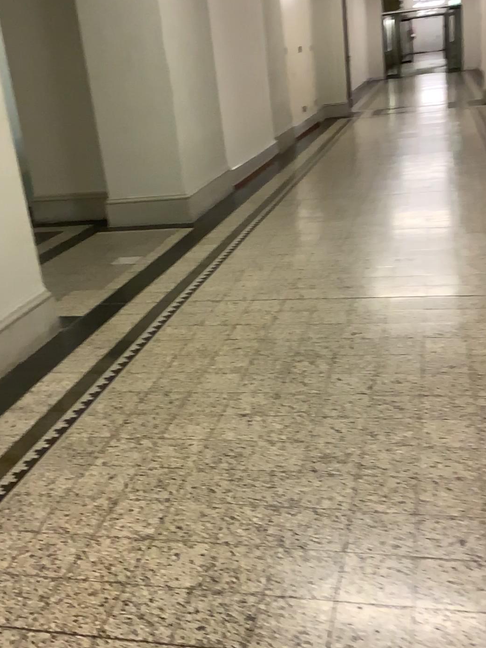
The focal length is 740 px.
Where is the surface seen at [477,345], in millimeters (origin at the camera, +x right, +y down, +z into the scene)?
(1076, 98, 3423)

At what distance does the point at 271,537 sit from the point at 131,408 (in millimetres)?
1133

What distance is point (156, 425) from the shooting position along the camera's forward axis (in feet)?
10.0

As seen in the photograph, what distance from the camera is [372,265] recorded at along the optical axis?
4713mm

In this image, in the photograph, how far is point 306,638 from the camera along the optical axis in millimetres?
1904

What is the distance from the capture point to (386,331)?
370 cm

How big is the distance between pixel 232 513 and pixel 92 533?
17.6 inches

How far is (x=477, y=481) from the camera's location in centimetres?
244

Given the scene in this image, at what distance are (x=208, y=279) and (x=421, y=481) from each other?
263 cm

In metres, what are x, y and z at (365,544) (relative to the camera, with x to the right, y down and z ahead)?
(0.36, 0.64, 2.21)

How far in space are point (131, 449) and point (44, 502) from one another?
1.33ft

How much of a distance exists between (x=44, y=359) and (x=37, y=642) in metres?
2.02

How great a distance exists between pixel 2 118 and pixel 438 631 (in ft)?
10.1

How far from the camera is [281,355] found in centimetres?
357

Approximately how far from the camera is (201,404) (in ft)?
10.5

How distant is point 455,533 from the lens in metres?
2.20

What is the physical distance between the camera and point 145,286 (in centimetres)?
485

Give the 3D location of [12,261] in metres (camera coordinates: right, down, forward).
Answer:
(-1.19, -0.32, 3.84)
